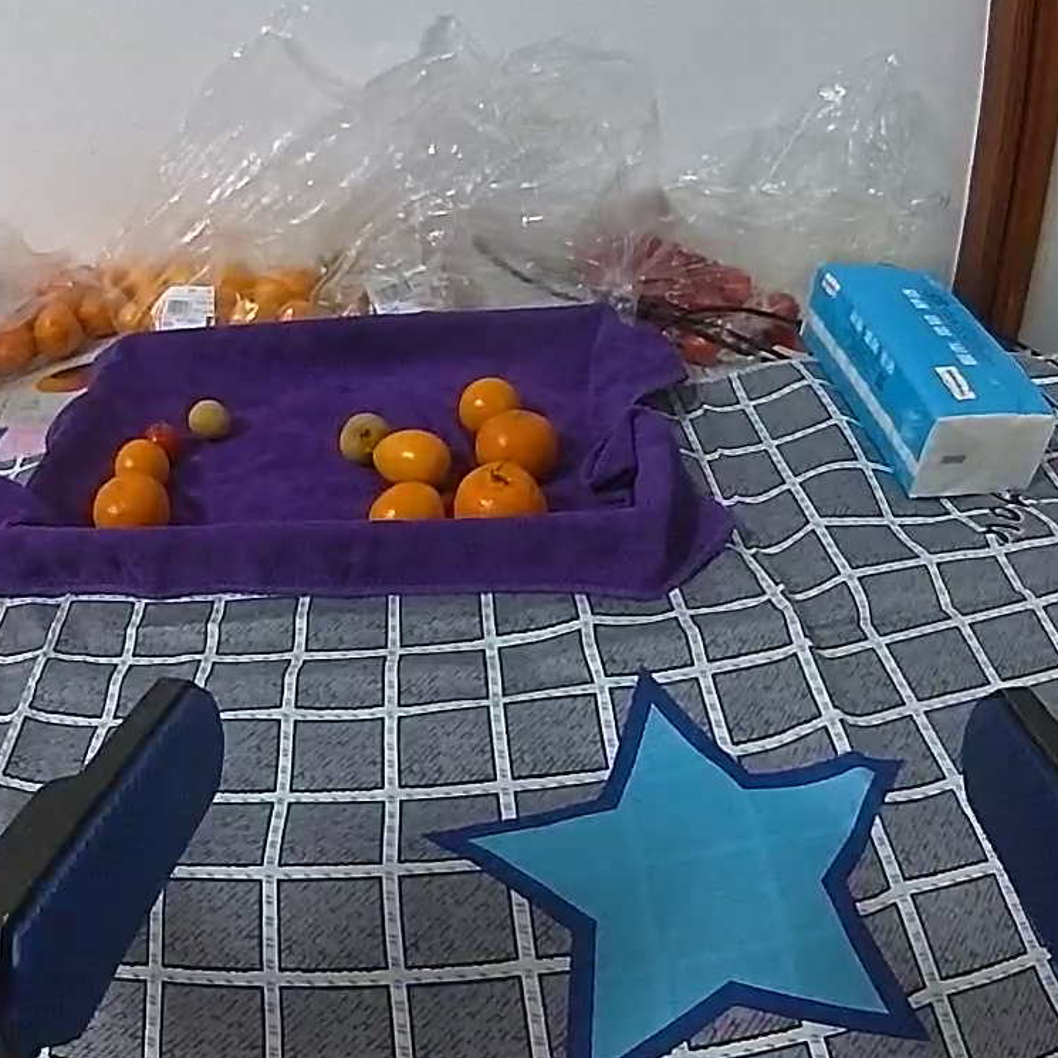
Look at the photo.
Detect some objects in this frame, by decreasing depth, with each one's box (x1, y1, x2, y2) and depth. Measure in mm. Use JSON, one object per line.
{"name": "orange fruit", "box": [75, 287, 118, 339], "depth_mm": 593}
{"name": "clear plastic bag", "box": [663, 57, 960, 297], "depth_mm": 573}
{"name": "orange fruit", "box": [30, 300, 85, 359], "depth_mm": 564}
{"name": "clear plastic bag", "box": [327, 20, 659, 310], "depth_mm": 514}
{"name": "orange fruit", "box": [459, 376, 521, 435], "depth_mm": 472}
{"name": "orange fruit", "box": [474, 408, 560, 480], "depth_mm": 439}
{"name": "orange fruit", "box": [372, 429, 452, 486], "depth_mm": 432}
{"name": "orange fruit", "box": [114, 437, 170, 486], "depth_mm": 425}
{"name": "blue tissue box", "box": [802, 263, 1058, 497], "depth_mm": 409}
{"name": "orange fruit", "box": [368, 481, 445, 521], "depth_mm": 399}
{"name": "orange fruit", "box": [91, 473, 170, 528], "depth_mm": 393}
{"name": "orange fruit", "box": [453, 462, 547, 518], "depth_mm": 391}

